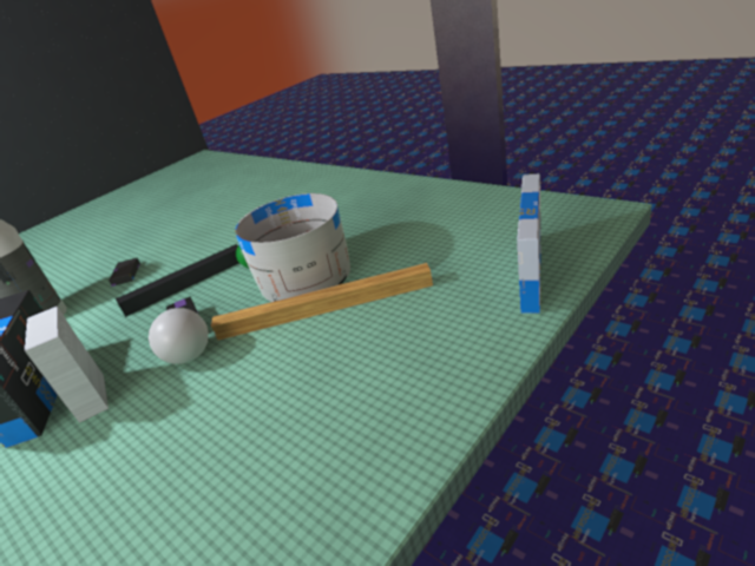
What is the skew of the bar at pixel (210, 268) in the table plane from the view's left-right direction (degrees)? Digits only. 35
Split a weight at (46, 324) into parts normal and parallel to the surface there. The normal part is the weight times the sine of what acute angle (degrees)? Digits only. 90
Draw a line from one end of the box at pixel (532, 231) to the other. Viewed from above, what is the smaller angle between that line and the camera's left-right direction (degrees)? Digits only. 75
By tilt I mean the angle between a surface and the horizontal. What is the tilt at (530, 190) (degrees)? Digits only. 0
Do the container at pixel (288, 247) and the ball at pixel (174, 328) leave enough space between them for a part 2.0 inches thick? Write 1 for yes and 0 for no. 1
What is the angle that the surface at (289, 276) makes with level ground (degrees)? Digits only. 88
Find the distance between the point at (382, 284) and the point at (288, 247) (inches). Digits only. 4.3
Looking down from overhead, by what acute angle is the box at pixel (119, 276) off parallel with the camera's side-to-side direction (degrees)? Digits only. 79
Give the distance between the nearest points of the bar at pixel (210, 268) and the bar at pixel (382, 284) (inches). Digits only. 5.1
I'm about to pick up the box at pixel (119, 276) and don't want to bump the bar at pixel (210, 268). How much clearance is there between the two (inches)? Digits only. 2.9
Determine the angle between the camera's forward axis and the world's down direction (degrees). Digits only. 57
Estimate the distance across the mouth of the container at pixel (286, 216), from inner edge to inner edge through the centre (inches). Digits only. 4.6
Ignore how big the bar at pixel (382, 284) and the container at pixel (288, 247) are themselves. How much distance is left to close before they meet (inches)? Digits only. 0.5
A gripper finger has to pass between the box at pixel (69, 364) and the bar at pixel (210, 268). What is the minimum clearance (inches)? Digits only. 4.3
